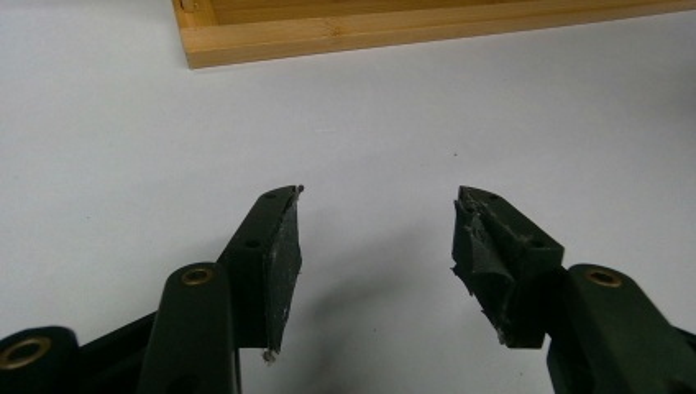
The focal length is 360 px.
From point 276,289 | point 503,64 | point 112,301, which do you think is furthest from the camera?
point 503,64

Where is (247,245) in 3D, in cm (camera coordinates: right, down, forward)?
(-2.0, 1.0, 7.3)

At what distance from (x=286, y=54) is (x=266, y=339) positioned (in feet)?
0.525

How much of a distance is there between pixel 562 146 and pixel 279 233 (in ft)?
0.555

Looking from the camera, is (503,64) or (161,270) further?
(503,64)

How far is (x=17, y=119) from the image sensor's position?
14.4cm

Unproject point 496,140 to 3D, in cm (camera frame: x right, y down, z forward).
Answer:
(7.6, -2.8, 18.0)

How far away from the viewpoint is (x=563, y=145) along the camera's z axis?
18.6cm

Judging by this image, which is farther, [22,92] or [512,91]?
[512,91]

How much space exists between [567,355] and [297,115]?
140mm

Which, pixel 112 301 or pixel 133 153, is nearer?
pixel 112 301

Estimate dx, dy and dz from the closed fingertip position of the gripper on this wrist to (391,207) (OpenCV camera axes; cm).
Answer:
(0.8, -0.2, 3.5)

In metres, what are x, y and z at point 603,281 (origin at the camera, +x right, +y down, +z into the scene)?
(0.048, 0.016, 0.066)

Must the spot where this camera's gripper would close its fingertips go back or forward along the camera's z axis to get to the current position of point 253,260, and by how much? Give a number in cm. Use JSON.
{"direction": "back", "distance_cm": 4.3}

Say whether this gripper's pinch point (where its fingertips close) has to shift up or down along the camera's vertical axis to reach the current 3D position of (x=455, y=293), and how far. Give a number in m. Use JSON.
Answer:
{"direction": "down", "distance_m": 0.029}

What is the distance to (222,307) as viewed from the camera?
0.060m

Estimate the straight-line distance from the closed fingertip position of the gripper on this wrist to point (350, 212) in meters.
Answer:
0.032

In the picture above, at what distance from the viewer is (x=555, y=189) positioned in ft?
0.548

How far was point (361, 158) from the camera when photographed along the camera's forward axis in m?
0.160

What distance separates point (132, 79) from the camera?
166 mm

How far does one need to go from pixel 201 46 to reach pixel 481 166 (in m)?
0.148

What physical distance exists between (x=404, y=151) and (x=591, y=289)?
11.1 cm

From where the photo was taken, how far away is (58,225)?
122 mm

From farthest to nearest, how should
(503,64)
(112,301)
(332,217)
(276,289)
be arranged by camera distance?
(503,64) → (332,217) → (112,301) → (276,289)

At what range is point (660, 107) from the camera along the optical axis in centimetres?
22.0

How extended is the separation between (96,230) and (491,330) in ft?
0.468

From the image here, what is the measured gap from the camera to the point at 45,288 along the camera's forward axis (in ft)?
0.361
